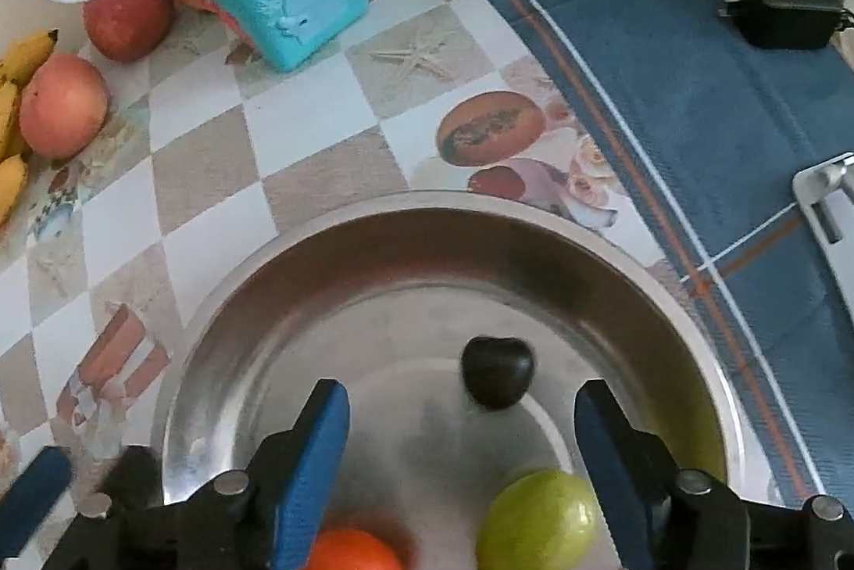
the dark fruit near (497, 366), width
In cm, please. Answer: 2.7 cm
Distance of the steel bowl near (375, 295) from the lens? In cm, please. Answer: 20.3 cm
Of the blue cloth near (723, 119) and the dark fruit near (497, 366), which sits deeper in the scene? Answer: The blue cloth
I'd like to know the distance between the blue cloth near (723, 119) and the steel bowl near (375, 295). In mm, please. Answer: 195 mm
